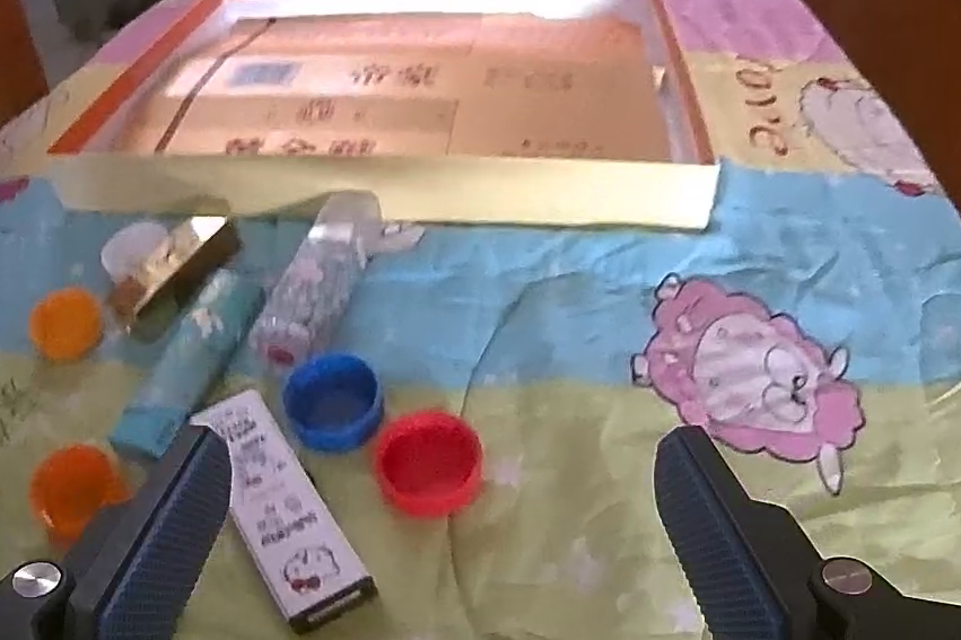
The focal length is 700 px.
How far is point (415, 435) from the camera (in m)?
0.20
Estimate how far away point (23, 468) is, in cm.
19.6
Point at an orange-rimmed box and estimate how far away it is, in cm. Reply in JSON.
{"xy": [526, 96], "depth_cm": 34.6}
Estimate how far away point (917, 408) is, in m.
0.20
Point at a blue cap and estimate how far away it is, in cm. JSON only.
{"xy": [332, 392], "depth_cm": 21.5}
